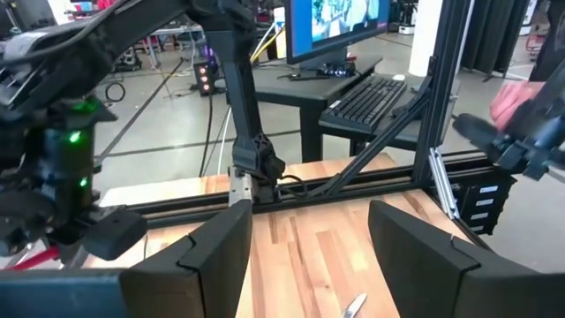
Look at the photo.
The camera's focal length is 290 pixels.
For this image, is the point at x=418, y=233 less than 50 millimeters away from the camera?
a. No
b. Yes
a
Depth check: which is nearer the camera, the point at x=236, y=300 or the point at x=110, y=54?
a. the point at x=236, y=300
b. the point at x=110, y=54
a
How much distance separates the camera from the point at x=202, y=71?
a. 689 millimeters
b. 1242 millimeters
c. 2238 millimeters
d. 4033 millimeters
d
How far does the camera sit from the point at x=533, y=195?
a. 373 millimeters
b. 1096 millimeters
c. 640 millimeters
d. 1877 millimeters
d
What is the distance between the camera and the point at x=415, y=271?
a. 75 millimeters
b. 41 millimeters
a
